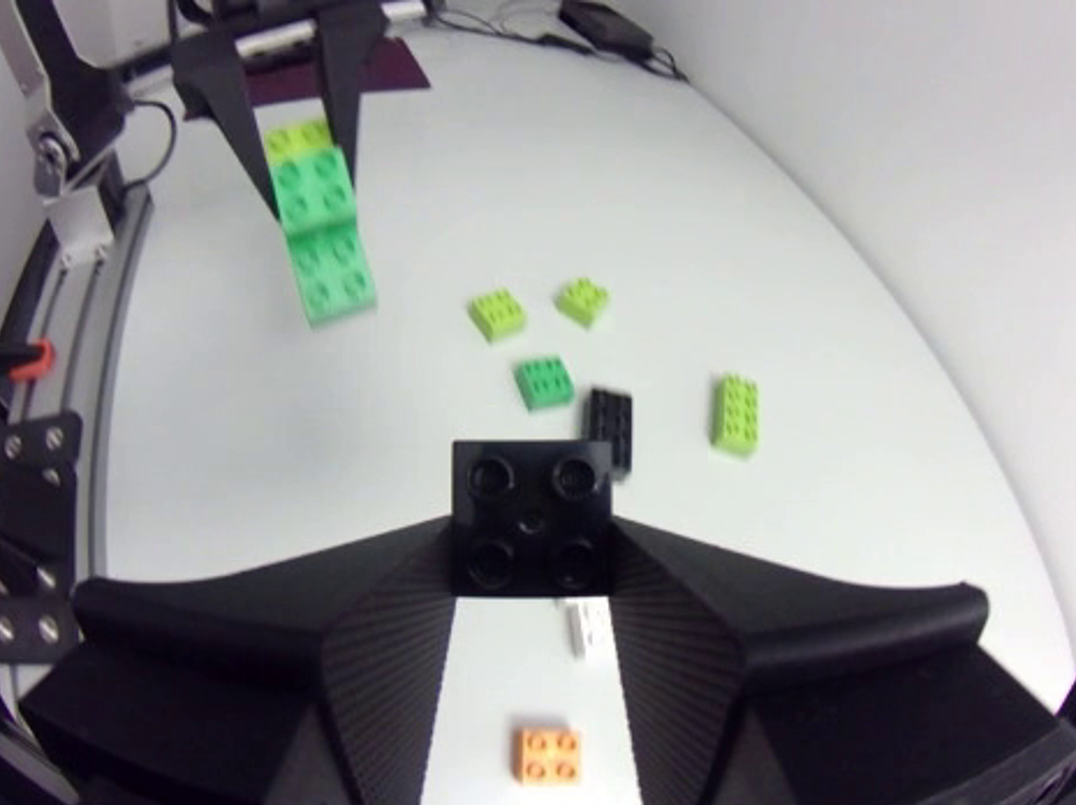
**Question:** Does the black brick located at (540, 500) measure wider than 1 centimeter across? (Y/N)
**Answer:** Y

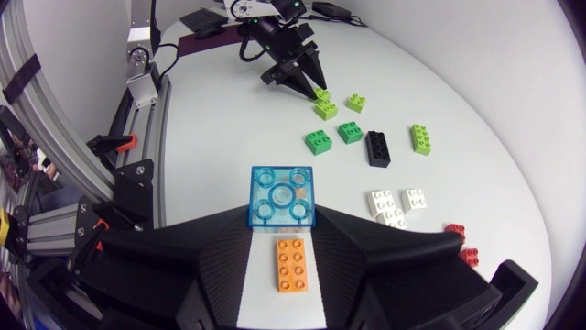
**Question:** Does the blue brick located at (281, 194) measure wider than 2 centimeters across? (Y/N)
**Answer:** Y

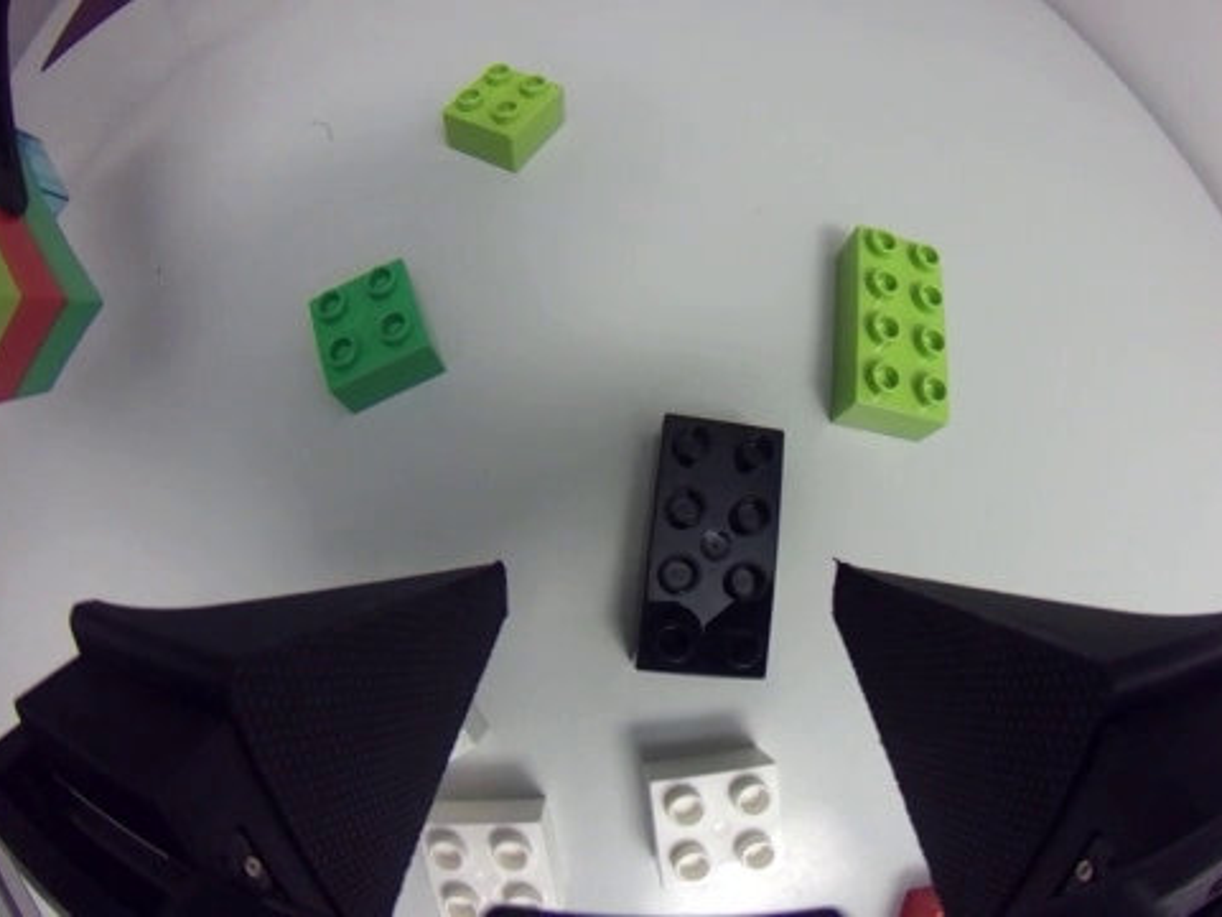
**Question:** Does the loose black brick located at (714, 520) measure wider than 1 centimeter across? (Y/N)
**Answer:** Y

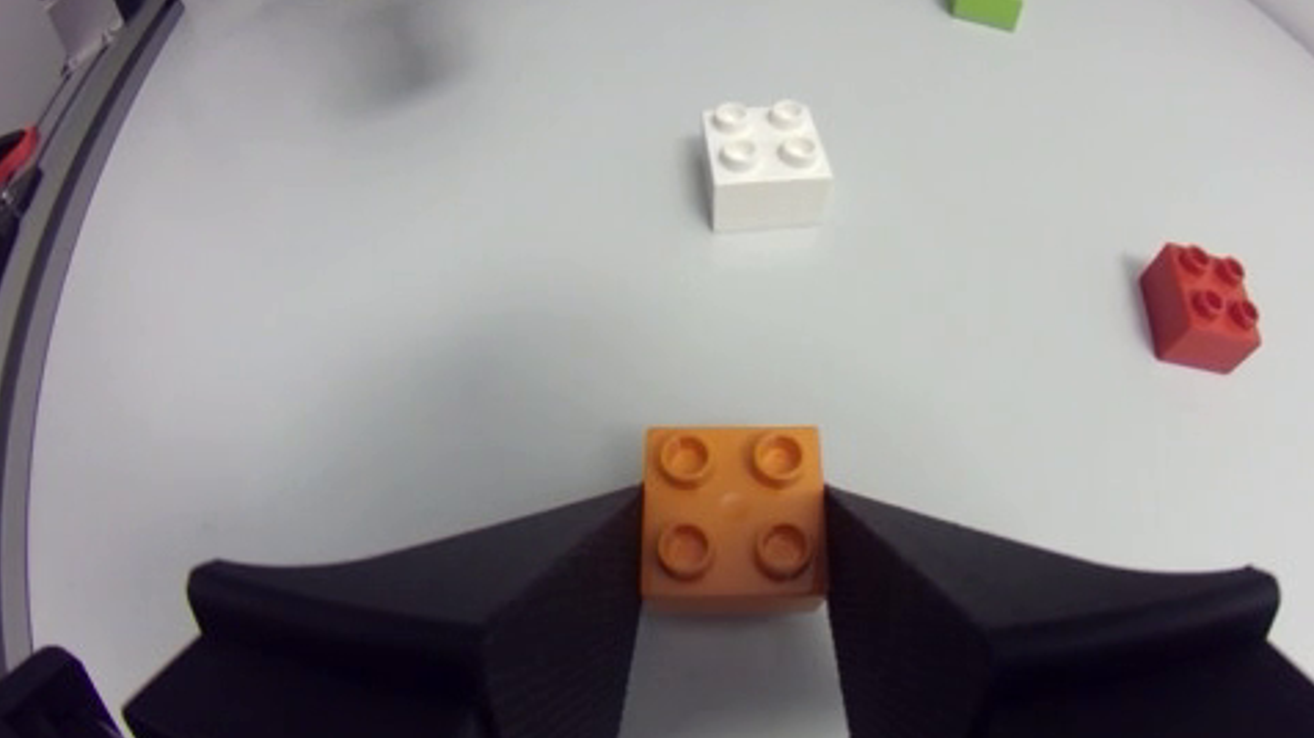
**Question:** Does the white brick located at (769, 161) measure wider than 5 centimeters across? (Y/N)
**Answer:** N

